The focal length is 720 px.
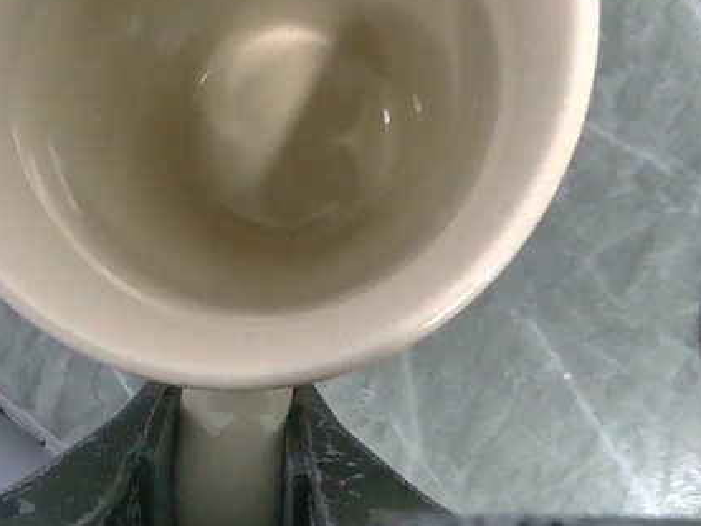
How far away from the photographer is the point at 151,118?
147 mm

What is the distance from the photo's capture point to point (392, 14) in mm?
139

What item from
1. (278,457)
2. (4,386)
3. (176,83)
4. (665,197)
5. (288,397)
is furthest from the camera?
(4,386)

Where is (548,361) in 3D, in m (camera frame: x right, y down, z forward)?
(0.061, 0.031, 0.230)

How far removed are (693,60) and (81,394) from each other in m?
0.226

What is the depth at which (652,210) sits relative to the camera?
0.225 m

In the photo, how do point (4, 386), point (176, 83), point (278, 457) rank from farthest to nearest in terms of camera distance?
point (4, 386), point (176, 83), point (278, 457)

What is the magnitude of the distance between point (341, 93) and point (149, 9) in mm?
45

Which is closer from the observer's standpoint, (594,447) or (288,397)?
(288,397)

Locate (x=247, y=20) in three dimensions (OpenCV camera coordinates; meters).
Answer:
(-0.022, -0.051, 0.152)

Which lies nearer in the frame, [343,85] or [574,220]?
[343,85]

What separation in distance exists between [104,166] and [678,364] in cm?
17.9

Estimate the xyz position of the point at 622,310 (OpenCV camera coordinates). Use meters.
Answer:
(0.082, 0.015, 0.227)

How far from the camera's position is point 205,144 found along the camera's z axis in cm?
16.3

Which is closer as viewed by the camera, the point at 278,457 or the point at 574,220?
the point at 278,457

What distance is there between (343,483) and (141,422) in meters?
0.033

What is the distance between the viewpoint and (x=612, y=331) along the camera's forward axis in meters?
0.227

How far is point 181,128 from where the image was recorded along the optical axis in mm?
157

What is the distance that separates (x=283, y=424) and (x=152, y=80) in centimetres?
8.1

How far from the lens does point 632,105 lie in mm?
225

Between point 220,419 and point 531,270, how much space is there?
147 millimetres

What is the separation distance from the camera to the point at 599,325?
22.8 cm

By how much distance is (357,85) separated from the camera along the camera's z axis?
15.8cm
